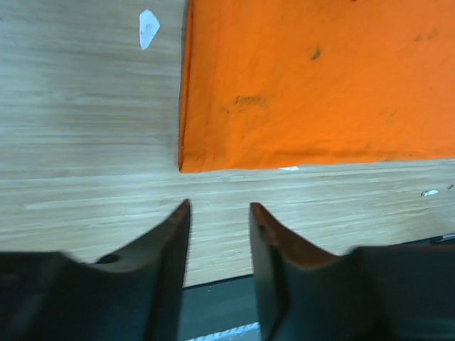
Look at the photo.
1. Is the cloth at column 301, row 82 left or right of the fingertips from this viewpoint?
Right.
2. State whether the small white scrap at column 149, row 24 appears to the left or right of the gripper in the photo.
Left.
